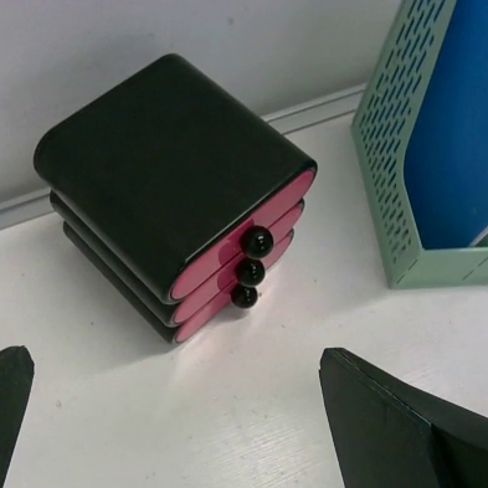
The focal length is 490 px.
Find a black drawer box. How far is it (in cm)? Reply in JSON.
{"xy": [165, 174], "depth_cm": 41.5}
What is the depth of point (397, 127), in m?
0.536
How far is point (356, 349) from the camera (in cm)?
54.6
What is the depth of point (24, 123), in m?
0.574
